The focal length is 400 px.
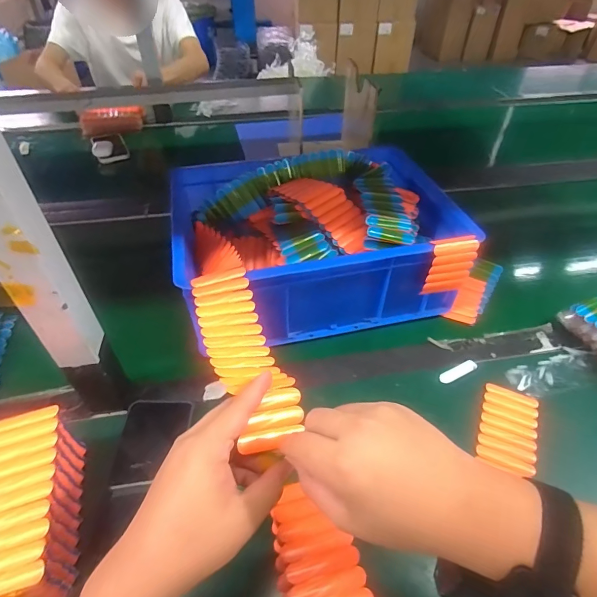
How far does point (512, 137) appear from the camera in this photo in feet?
4.97

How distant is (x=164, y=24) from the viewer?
4.448 feet

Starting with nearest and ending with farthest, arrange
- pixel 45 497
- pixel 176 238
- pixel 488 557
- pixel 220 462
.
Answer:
pixel 488 557
pixel 220 462
pixel 45 497
pixel 176 238

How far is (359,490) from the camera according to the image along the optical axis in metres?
0.23

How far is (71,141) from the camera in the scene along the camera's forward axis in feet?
3.65

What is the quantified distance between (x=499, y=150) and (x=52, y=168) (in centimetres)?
156.0

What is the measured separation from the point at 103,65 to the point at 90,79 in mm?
71

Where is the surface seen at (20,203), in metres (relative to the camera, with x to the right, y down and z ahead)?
(-0.215, -0.074, 0.306)

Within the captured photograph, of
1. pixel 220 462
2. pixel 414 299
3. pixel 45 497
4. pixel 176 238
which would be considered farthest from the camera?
pixel 414 299

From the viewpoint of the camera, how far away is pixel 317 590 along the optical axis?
12.79 inches

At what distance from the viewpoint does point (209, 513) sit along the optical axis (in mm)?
251

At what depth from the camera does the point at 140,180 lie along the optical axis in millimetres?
945

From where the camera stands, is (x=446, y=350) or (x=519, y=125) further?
(x=519, y=125)

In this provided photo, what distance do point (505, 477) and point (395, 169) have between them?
534mm

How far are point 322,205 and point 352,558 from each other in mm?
434

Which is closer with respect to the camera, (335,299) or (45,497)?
(45,497)

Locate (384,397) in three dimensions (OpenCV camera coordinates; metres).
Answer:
(0.109, 0.127, 0.505)

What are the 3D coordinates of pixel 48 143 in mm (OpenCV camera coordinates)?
(-681, -421, 1076)

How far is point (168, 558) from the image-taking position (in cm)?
23.9

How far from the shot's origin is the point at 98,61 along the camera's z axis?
1.45m

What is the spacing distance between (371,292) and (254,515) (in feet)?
1.15

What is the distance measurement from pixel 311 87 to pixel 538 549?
1616mm
